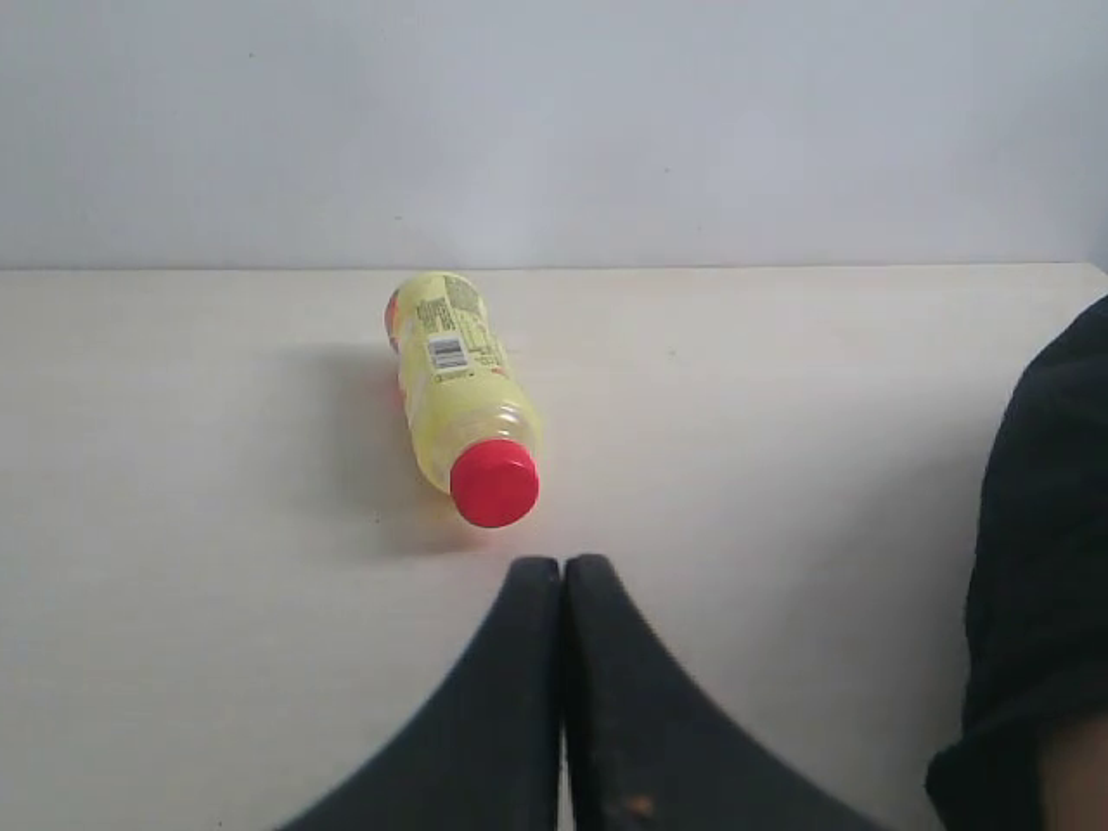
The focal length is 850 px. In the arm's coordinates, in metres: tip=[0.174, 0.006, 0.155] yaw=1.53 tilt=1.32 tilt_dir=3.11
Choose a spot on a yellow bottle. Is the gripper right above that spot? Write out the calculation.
Yellow bottle: at (475, 428)
Spot straight below the gripper: below the picture
Offset right in the picture ~ -0.035 m
Offset up in the picture ~ 0.225 m
Picture right, in the arm's axes = (cos(yaw), sin(yaw)) = (cos(1.53), sin(1.53)) = (0.041, 0.999)
Picture up, in the arm's axes = (-sin(yaw), cos(yaw)) = (-0.999, 0.041)
Move = offset right * picture right + offset up * picture up = -0.035 * (0.041, 0.999) + 0.225 * (-0.999, 0.041) = (-0.226, -0.026) m
Goal = tip + move = (0.174, 0.006) + (-0.226, -0.026) = (-0.052, -0.020) m
Distance to move = sqrt((-0.226)**2 + (-0.026)**2) = 0.227 m
Lined up (within 0.02 m)? 0.227 >= 0.02, so no
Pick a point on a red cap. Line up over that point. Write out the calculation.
Red cap: at (494, 476)
Spot straight below the gripper: below the picture
Offset right in the picture ~ -0.025 m
Offset up in the picture ~ 0.201 m
Picture right, in the arm's axes = (cos(yaw), sin(yaw)) = (cos(1.53), sin(1.53)) = (0.041, 0.999)
Picture up, in the arm's axes = (-sin(yaw), cos(yaw)) = (-0.999, 0.041)
Move = offset right * picture right + offset up * picture up = -0.025 * (0.041, 0.999) + 0.201 * (-0.999, 0.041) = (-0.202, -0.017) m
Goal = tip + move = (0.174, 0.006) + (-0.202, -0.017) = (-0.028, -0.011) m
Distance to move = sqrt((-0.202)**2 + (-0.017)**2) = 0.203 m
Lined up before moving (within 0.02 m)? 0.203 >= 0.02, so no
